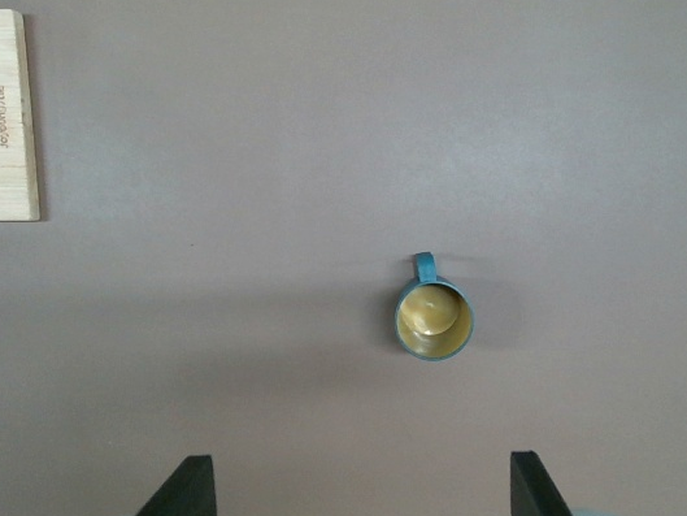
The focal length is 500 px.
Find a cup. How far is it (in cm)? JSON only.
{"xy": [434, 312], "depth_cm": 60.1}
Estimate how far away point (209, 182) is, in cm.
59.4
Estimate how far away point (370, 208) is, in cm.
59.4
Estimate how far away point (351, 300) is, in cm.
60.7
